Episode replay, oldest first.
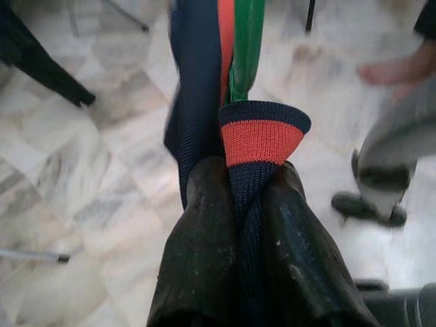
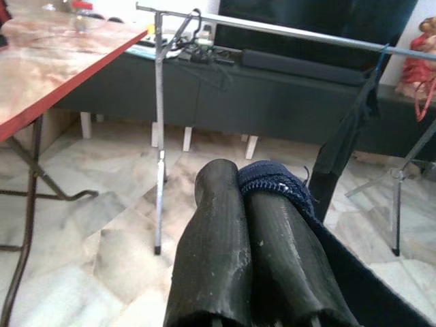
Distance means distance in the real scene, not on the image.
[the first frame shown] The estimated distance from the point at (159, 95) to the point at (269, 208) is 44.2 in.
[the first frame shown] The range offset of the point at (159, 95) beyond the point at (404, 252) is 15.7 in.
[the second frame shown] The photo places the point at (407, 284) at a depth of 42.8 in.
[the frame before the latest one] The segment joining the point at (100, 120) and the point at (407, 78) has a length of 44.8 in.
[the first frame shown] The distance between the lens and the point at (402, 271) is 27.7 in.
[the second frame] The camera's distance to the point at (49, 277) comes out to 34.0 in.
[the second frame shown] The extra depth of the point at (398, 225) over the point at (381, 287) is 45.4 in.
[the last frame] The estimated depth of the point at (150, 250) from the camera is 39.9 in.
